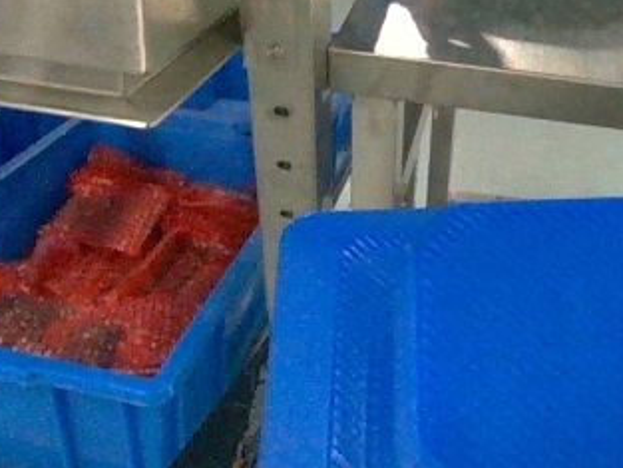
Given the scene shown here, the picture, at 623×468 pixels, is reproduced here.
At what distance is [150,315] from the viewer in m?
0.882

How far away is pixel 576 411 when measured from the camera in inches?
2.41

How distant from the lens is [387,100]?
0.611 meters

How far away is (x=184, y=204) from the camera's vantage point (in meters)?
1.065

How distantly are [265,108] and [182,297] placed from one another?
1.309 feet

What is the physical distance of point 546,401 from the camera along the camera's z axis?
0.062 metres

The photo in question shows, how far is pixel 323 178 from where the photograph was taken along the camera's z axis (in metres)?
0.645

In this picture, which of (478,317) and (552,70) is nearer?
(478,317)

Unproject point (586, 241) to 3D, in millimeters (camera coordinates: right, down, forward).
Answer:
(24, 1, 67)

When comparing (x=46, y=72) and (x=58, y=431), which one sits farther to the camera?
(x=58, y=431)

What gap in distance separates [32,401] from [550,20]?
55.3cm

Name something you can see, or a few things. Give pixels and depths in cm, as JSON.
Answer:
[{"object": "raised rounded panel", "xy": [576, 371], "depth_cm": 6.2}]

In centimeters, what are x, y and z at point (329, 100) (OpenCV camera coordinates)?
(1.4, -10.3, 62.3)

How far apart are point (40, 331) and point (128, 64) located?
0.500 metres

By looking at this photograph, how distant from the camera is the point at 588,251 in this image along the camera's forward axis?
0.067m

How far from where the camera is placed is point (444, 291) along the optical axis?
0.067 metres

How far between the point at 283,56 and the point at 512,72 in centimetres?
16.6

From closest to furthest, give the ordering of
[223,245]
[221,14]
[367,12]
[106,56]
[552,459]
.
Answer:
[552,459]
[106,56]
[221,14]
[367,12]
[223,245]
